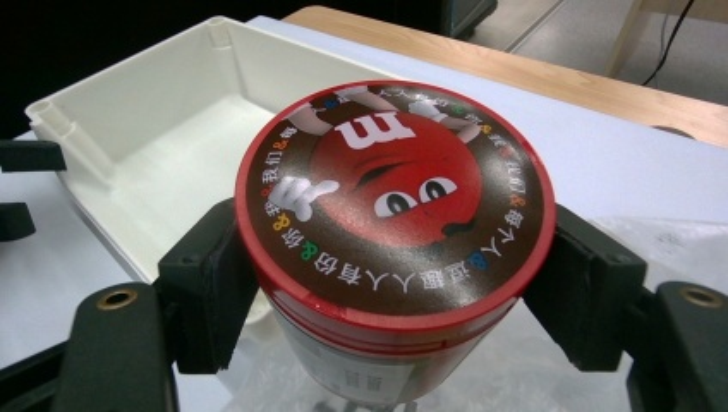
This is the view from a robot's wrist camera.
### What depth would a depth sensor at the camera report for the surface at [246, 174]?
(A) 17.3 cm
(B) 8.0 cm
B

### Which sits closer to the camera, the surface at [701, 91] or the jar at [395, 225], in this frame?
(A) the surface at [701, 91]
(B) the jar at [395, 225]
B

### Judge whether the surface at [38, 323] lies more than 40 cm away from the camera.
(A) No
(B) Yes
A

### Does the surface at [457, 121] or the surface at [706, 54] sit farther from the camera?
(A) the surface at [457, 121]
(B) the surface at [706, 54]
B

### How far off is the surface at [175, 263] from whoever took this picture?
(A) 2.7 cm
(B) 6.5 cm
(C) 4.2 cm
B

### What distance is the surface at [138, 86] from the camera at?
(A) 34.3 cm
(B) 22.1 cm
A

### How far is the surface at [457, 121] from the jar at [395, 225]?
(A) 10.1 cm
(B) 3.6 cm
(C) 6.0 cm
B

